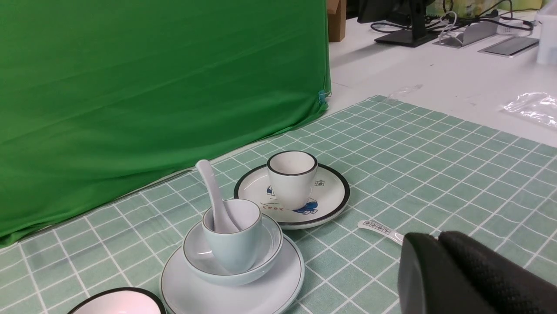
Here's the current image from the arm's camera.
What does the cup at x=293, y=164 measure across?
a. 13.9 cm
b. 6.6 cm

b. 6.6 cm

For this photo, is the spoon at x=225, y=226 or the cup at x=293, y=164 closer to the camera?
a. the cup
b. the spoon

b. the spoon

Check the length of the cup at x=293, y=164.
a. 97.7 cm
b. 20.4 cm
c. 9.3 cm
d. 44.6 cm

c. 9.3 cm

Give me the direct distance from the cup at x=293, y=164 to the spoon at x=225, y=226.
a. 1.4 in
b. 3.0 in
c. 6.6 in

c. 6.6 in

